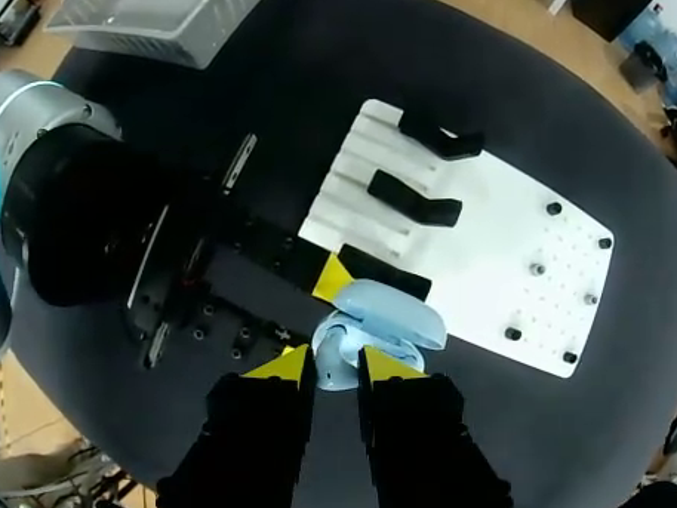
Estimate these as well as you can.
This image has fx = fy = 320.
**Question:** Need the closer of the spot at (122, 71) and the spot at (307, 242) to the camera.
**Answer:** Between the spot at (122, 71) and the spot at (307, 242), the one closer to the camera is the spot at (307, 242).

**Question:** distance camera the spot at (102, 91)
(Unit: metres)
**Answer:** The camera is separated from the spot at (102, 91) by 0.267 m.

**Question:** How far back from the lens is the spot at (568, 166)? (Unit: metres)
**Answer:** The estimated depth of the spot at (568, 166) from the camera is 0.249 m.

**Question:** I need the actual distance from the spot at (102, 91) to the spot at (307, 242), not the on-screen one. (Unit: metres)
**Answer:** A string stretched from the spot at (102, 91) to the spot at (307, 242) would measure 0.364 m.

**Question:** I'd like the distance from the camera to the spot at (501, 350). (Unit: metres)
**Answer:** In camera coordinates, the spot at (501, 350) has a depth of 0.237 m.

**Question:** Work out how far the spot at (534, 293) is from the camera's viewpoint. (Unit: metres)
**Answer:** The depth of the spot at (534, 293) is 0.238 m.

